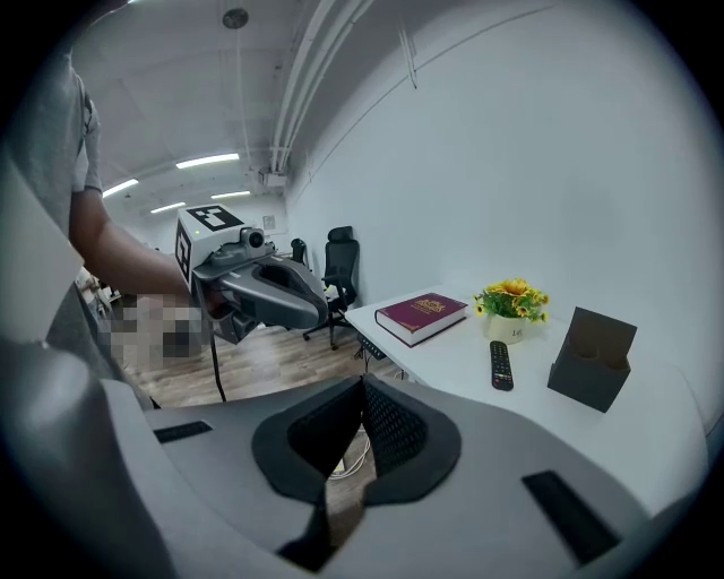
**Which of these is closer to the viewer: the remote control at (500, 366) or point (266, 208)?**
the remote control at (500, 366)

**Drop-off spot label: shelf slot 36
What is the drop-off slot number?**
The drop-off slot number is 36.

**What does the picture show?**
A wide-angle view past a gray gripper shows a white table with a thick maroon book, a pot of yellow flowers, a black remote and a dark open holder, while a person holds another gripper device on the left.

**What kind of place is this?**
An office-like room

